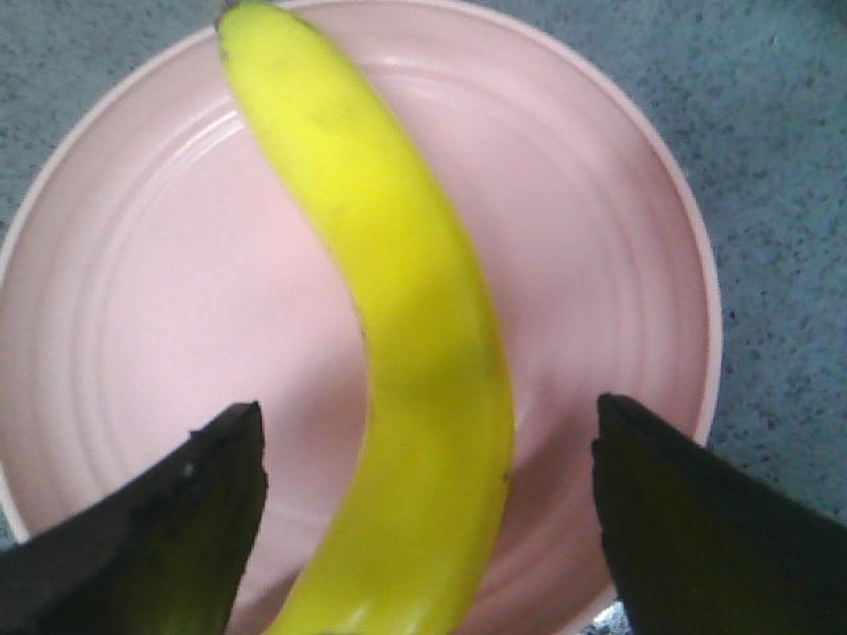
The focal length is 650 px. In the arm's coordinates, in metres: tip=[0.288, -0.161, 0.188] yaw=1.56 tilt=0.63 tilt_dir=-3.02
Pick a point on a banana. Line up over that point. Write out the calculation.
Banana: pixel (399, 562)
Going straight down, the gripper lands at: (429, 474)
Gap right in the picture ≈ -0.006 m
Gap up in the picture ≈ -0.018 m
Picture right, in the arm's axes = (cos(yaw), sin(yaw)) = (cos(1.56), sin(1.56)) = (0.011, 1.000)
Picture up, in the arm's axes = (-sin(yaw), cos(yaw)) = (-1.000, 0.011)
Move = gap right × picture right + gap up × picture up = -0.006 × (0.011, 1.000) + (-0.018) × (-1.000, 0.011) = (0.018, -0.006) m
Goal = tip + move = (0.288, -0.161) + (0.018, -0.006) = (0.306, -0.167) m
Distance to move = √(0.018² + (-0.006)²) = 0.019 m
Lined up already (within 0.02 m)? 0.019 < 0.02, so yes
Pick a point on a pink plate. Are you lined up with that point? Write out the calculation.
Pink plate: pixel (172, 291)
Going straight down, the gripper lands at: (429, 474)
Gap right in the picture ≈ -0.083 m
Gap up in the picture ≈ 0.052 m
Picture right, in the arm's axes = (cos(yaw), sin(yaw)) = (cos(1.56), sin(1.56)) = (0.011, 1.000)
Picture up, in the arm's axes = (-sin(yaw), cos(yaw)) = (-1.000, 0.011)
Move = gap right × picture right + gap up × picture up = -0.083 × (0.011, 1.000) + 0.052 × (-1.000, 0.011) = (-0.053, -0.082) m
Goal = tip + move = (0.288, -0.161) + (-0.053, -0.082) = (0.235, -0.243) m
Distance to move = √((-0.053)² + (-0.082)²) = 0.098 m
Lined up (within 0.02 m)? 0.098 ≥ 0.02, so no
